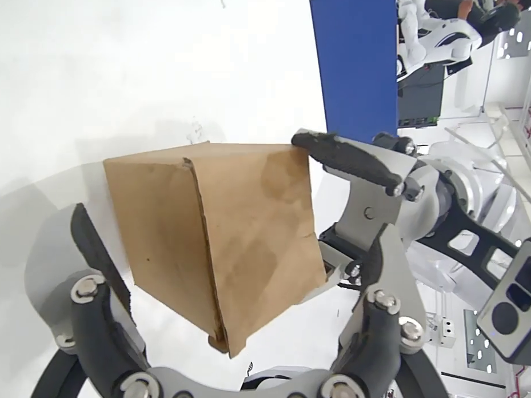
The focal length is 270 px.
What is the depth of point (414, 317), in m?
0.08
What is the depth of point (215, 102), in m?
0.25
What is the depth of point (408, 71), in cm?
197.5
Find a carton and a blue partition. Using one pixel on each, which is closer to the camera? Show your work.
Carton: at (225, 242), depth ≈ 11.5 cm
Blue partition: at (358, 31), depth ≈ 85.8 cm
Depths: 11.5 < 85.8
Answer: carton
